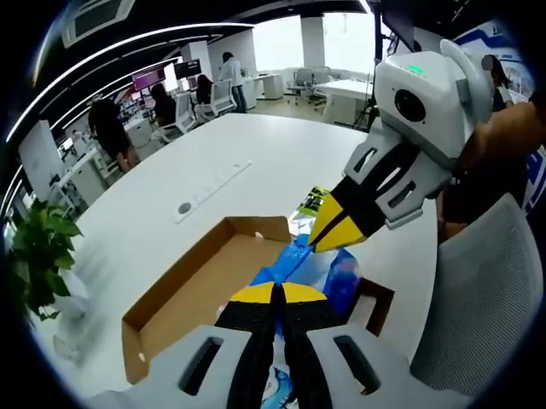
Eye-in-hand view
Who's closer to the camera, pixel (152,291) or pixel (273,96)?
Pixel (152,291).

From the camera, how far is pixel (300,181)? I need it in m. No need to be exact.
Roughly 0.48 metres.

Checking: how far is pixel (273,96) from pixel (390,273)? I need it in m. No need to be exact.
Roughly 4.97 metres.

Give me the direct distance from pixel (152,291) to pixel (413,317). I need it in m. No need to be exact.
Roughly 0.45 metres.

